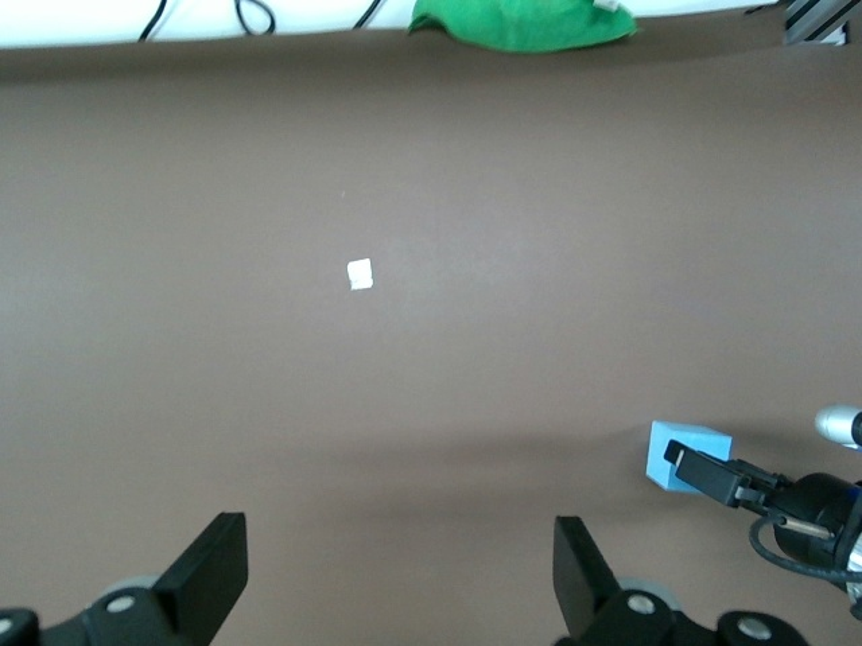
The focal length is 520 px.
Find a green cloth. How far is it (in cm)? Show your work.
Position in the image: (507, 26)
Opposite edges: (410, 26), (635, 26)
Apparent size = 635 - 410 = 225 px
Physical size ≈ 24.3 cm
Depth = focal length × physical size / apparent size = 520 × 24.3 / 225 = 56.2 cm
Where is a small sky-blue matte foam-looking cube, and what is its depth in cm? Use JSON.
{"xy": [698, 438], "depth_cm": 52.2}
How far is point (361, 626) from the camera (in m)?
0.591
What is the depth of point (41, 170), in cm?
59.2
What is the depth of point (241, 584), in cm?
14.8
